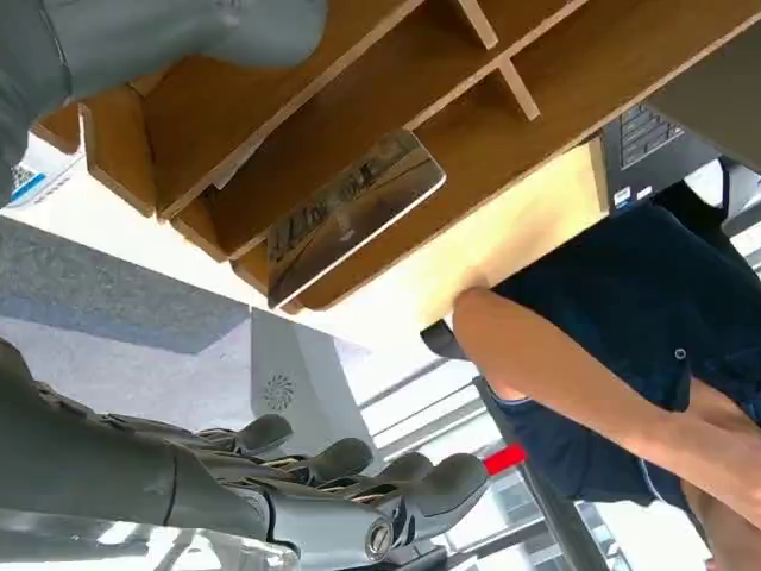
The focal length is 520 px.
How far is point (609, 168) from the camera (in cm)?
44.9
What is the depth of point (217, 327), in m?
2.094
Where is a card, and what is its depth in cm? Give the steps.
Location: (354, 213)
Endpoints: (268, 270), (427, 149)
Apparent size = √((427 - 268)² + (270 - 149)²) = 200 px
Real size ≈ 5.4 cm
Depth = focal length × real size / apparent size = 520 × 5.4 / 200 = 14.0 cm
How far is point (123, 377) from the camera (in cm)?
218.0
